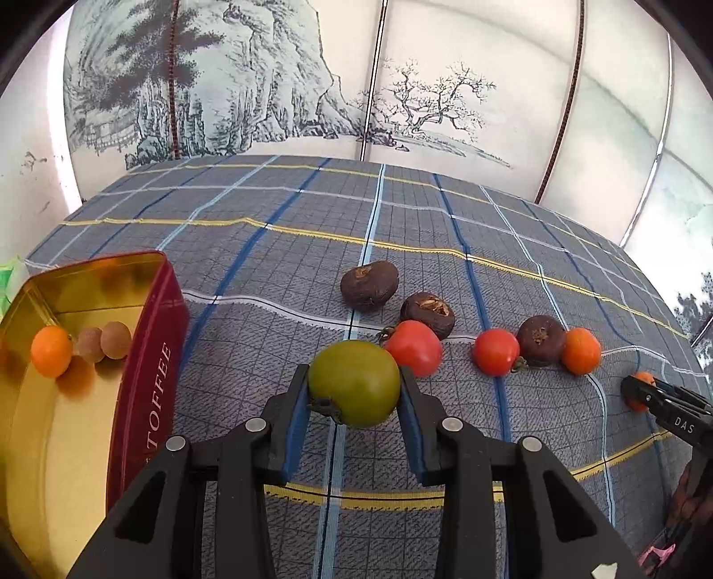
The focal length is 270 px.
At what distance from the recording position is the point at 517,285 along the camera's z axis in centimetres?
24.6

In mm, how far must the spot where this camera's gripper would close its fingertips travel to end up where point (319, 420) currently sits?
33

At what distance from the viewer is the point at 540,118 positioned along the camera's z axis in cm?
44.9

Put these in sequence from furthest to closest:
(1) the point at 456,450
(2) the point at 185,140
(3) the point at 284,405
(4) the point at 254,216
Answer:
(2) the point at 185,140 > (4) the point at 254,216 > (3) the point at 284,405 > (1) the point at 456,450

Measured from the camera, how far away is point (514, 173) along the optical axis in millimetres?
568

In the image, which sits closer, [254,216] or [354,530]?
[354,530]

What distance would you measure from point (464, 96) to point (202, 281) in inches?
25.55

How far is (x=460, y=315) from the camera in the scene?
8.03 inches

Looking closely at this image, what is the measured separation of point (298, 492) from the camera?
104 millimetres

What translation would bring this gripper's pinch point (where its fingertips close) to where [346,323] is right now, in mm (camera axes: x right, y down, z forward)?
(-5, -21, 54)

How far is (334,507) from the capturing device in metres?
0.10

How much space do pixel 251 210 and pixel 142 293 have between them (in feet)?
0.55

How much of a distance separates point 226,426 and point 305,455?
4.4cm

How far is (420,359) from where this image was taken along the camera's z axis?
0.474 ft

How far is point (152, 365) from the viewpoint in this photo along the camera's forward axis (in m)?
0.11

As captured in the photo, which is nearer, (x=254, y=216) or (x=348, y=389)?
(x=348, y=389)

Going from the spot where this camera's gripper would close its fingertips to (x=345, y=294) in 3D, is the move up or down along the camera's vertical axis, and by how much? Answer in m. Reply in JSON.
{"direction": "up", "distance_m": 0.040}

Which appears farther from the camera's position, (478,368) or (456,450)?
(478,368)

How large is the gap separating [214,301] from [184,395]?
77 millimetres

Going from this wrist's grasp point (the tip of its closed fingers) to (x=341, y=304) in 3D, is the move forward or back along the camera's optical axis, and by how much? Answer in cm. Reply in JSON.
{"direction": "forward", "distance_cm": 6.7}

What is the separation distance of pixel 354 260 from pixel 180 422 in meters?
0.18

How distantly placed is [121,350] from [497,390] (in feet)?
0.81

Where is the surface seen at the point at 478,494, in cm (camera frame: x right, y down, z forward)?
(2.8, 4.4, 4.7)

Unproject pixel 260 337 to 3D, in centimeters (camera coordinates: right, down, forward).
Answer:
(-6.0, 2.2, 16.7)

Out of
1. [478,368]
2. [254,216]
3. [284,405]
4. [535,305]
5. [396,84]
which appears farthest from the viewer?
[396,84]

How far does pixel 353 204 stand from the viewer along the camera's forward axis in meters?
0.33

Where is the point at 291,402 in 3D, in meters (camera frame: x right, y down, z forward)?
(-0.021, 0.033, 0.086)
